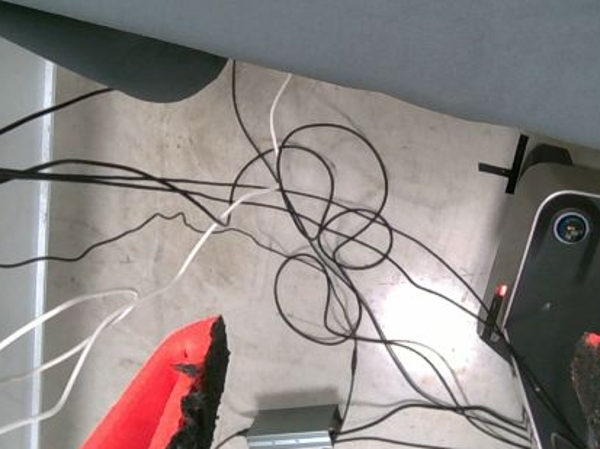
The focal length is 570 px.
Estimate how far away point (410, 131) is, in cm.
117.1
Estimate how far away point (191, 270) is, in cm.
137.1
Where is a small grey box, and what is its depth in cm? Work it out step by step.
Location: (289, 427)
Edges: (248, 430), (338, 425)
Apparent span = √((338 − 248)² + (430 − 425)²) = 90 px
Real span ≈ 22.5 cm
Distance from the camera = focal length × real span / apparent span = 570 × 22.5 / 90 = 142.5 cm
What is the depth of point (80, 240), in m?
1.423
